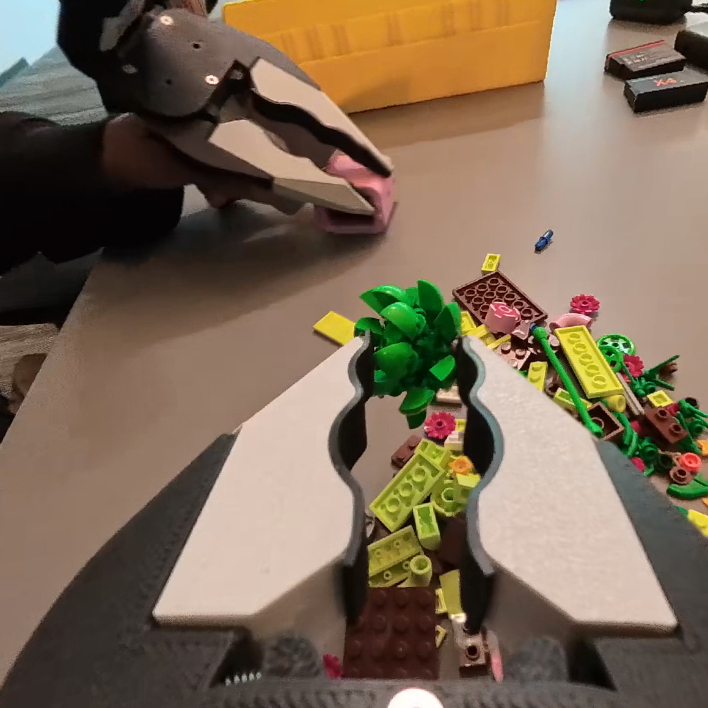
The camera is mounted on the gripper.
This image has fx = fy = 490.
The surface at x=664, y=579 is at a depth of 6.1 cm.
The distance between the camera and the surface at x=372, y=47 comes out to 44.6 cm.
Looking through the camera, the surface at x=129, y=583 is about 7.0 cm away.
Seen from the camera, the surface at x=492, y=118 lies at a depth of 42.9 cm.
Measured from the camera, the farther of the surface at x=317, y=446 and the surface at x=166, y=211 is the surface at x=166, y=211.
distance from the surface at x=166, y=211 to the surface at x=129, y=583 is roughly 36.8 cm
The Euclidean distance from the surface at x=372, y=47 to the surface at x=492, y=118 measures 12.1 cm.
